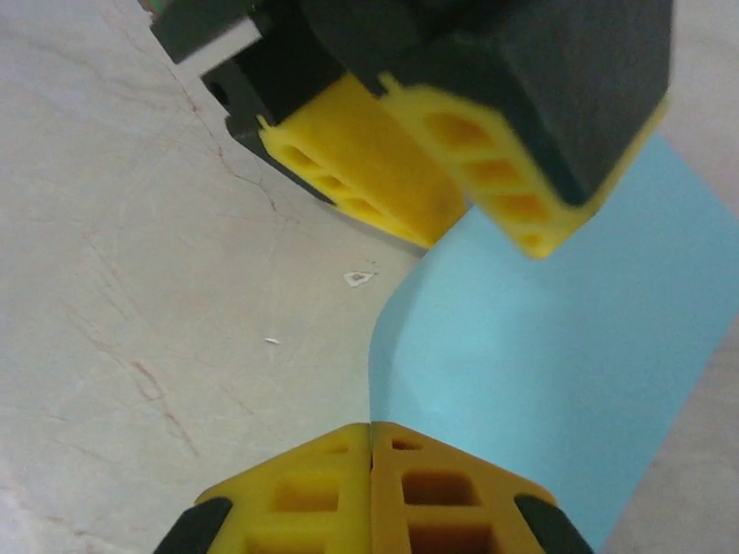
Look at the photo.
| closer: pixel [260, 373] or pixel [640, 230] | Pixel [260, 373]. |
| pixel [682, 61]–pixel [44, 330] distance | 12.4 inches. |
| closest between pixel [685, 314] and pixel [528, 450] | Pixel [528, 450]. |
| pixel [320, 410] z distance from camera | 5.3 inches. |
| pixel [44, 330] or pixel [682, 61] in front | Pixel [44, 330]. |
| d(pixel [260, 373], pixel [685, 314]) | 6.3 inches. |
